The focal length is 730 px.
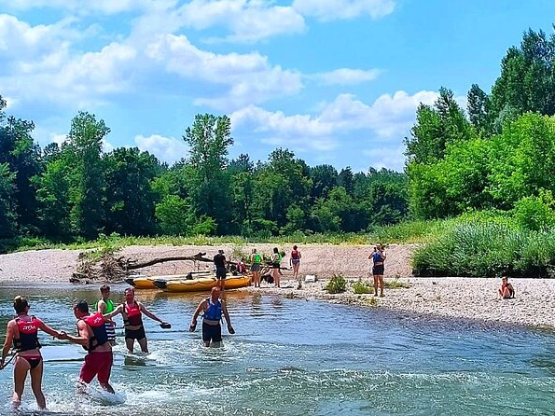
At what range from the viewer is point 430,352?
59.7 feet

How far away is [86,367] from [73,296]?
2191cm

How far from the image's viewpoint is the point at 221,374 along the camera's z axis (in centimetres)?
1564

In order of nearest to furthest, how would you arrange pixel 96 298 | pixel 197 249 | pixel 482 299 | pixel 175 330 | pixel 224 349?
pixel 224 349, pixel 175 330, pixel 482 299, pixel 96 298, pixel 197 249

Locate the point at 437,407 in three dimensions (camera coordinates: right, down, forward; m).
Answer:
(2.89, 3.58, 13.10)

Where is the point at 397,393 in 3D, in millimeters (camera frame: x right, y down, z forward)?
(2331, 3588, 14098)

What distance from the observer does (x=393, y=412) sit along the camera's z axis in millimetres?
12774

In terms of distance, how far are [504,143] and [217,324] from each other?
38.1 m

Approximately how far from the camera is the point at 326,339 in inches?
802

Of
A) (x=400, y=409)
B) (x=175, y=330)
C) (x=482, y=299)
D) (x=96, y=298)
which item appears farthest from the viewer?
(x=96, y=298)

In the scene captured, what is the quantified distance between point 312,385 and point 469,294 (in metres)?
14.5

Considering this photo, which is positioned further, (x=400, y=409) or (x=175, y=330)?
(x=175, y=330)

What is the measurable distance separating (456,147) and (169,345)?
42583 millimetres

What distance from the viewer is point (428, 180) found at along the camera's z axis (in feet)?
187

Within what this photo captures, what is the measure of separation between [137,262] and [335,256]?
12427 millimetres

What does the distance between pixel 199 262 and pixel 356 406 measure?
32612 mm

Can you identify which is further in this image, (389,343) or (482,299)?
(482,299)

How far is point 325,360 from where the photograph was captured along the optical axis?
56.8ft

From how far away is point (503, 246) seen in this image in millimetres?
33466

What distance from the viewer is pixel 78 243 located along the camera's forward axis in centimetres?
6611

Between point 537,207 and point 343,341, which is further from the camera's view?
point 537,207

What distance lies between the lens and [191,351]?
724 inches

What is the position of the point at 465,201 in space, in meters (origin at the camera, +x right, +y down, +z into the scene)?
(13.83, -0.51, 53.48)
